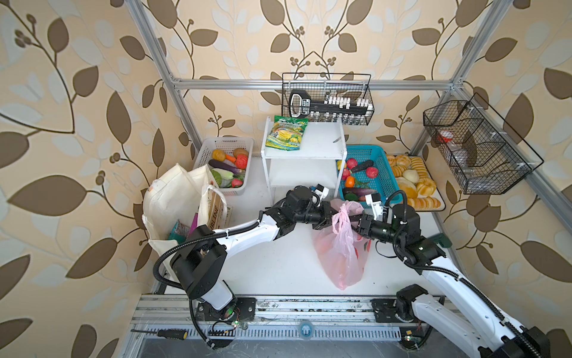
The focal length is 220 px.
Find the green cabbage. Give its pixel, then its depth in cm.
(218, 179), 103.7 cm
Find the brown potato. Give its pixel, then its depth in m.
(220, 155), 1.140 m
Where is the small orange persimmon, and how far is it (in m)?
(350, 180), 1.043 m
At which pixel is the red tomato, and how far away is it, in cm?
(241, 159), 109.3 cm
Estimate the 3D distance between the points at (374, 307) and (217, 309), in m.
0.515
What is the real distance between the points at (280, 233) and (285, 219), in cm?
4.3
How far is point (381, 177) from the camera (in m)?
1.076
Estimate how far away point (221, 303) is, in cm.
61.8
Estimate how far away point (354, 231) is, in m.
0.687
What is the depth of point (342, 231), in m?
0.675
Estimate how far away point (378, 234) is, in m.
0.658
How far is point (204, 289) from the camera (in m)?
0.457
